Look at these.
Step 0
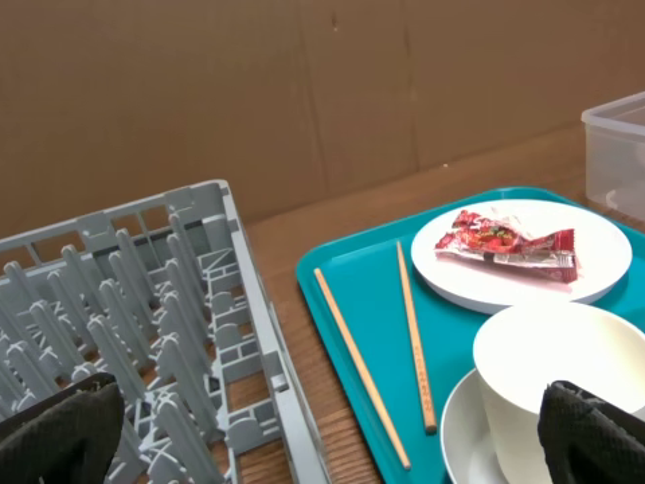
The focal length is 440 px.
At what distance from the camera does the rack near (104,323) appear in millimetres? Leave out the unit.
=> 301
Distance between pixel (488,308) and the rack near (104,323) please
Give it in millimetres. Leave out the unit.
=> 286
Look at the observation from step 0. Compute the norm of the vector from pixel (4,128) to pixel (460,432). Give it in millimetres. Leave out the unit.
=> 549
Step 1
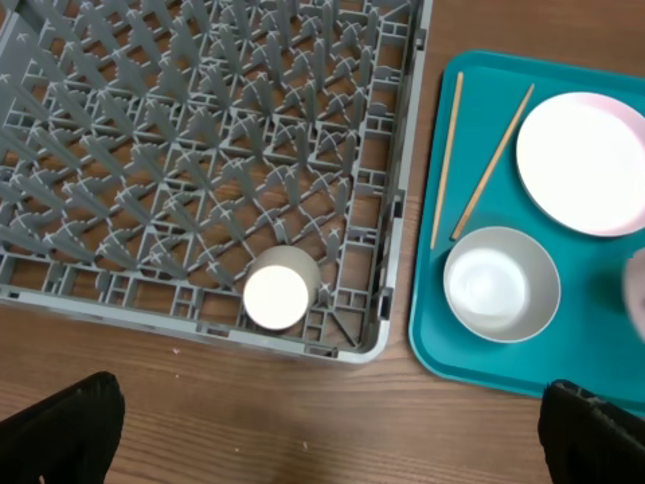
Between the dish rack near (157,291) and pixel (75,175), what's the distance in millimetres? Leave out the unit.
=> 174
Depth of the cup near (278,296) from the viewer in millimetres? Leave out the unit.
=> 375
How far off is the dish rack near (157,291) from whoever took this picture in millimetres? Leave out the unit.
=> 478
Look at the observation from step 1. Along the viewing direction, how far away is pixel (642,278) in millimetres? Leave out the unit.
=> 384
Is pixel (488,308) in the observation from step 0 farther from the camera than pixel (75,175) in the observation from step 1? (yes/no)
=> No
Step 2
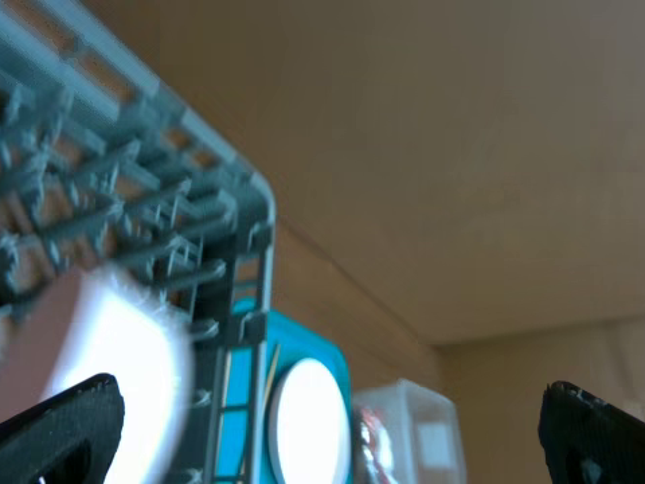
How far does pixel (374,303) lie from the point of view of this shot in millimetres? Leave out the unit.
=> 932
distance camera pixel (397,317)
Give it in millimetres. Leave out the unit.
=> 1041
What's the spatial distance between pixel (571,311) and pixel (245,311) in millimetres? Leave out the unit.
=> 936
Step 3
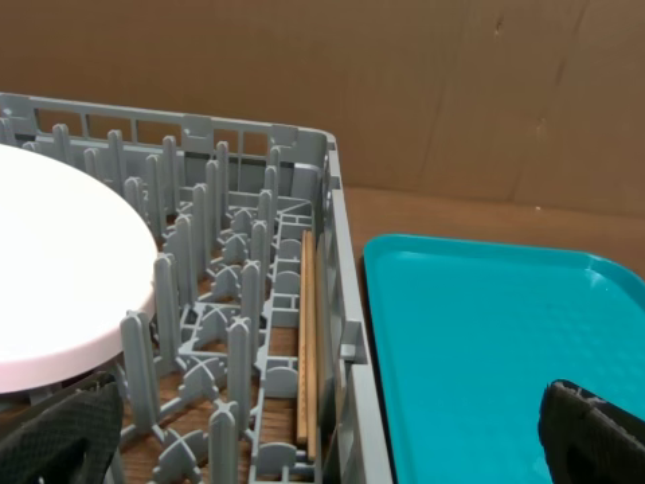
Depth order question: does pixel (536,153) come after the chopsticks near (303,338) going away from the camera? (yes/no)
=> Yes
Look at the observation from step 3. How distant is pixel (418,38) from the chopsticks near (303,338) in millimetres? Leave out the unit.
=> 395
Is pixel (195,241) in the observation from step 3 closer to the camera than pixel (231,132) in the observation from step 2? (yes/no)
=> Yes
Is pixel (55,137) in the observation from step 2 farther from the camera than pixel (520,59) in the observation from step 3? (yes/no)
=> No
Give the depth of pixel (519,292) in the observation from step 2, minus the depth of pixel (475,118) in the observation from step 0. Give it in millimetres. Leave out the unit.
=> 266
